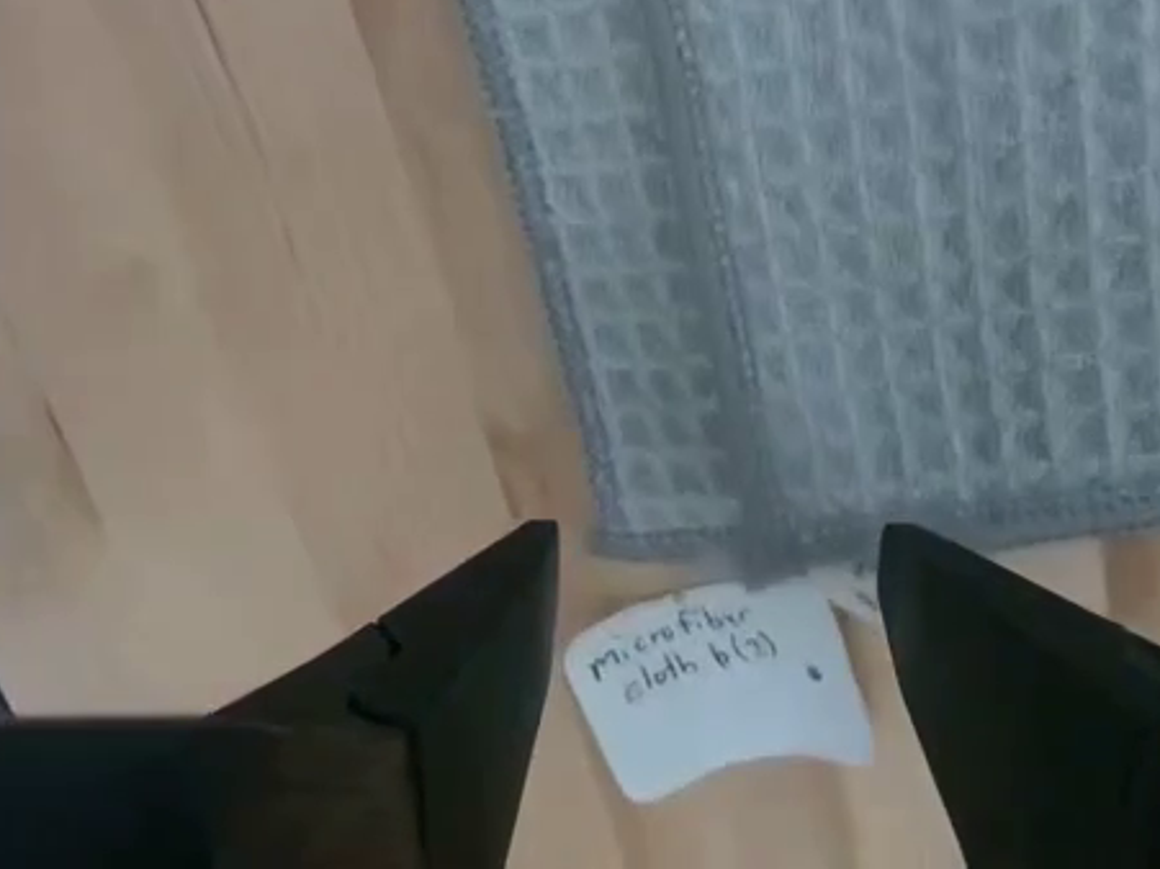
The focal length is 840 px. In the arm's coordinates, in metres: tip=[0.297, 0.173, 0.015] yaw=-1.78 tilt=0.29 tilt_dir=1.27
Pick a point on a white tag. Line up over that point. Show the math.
White tag: at (726, 692)
Where the gripper would land: (772, 470)
Error right in the image ≈ -0.006 m
Error up in the image ≈ -0.045 m
Image right, in the arm's axes = (cos(yaw), sin(yaw)) = (cos(-1.78), sin(-1.78)) = (-0.208, -0.978)
Image up, in the arm's axes = (-sin(yaw), cos(yaw)) = (0.978, -0.208)
Move = error right × image right + error up × image up = -0.006 × (-0.208, -0.978) + (-0.045) × (0.978, -0.208) = (-0.043, 0.015) m
New position = tip + move = (0.297, 0.173) + (-0.043, 0.015) = (0.254, 0.188) m
Length of the move = √((-0.043)² + 0.015²) = 0.046 m
Lined up before the move (within 0.02 m)? 0.046 ≥ 0.02, so no
